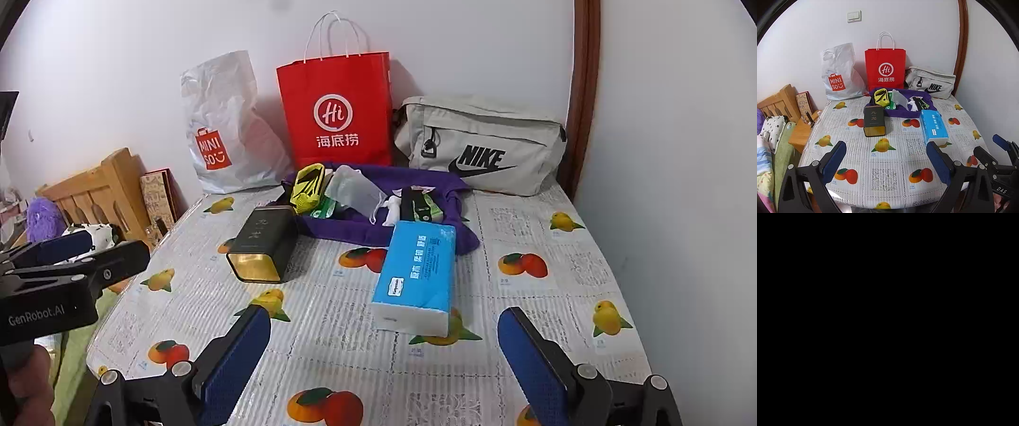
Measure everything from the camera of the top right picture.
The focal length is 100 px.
The image puts the purple cloth near (901, 112) at a depth of 0.459 m.
From the black tin box near (874, 120) to the grey Nike bag near (931, 82) it is 0.438 m.
When the white Miniso plastic bag near (839, 74) and the red paper bag near (885, 68) are compared by camera distance, the farther is the red paper bag.
Lengthwise, the black tin box near (874, 120) comes in at around 0.133 m.
Between the green packet near (890, 105) and the wooden nightstand near (800, 132), the one more in the foreground is the green packet.
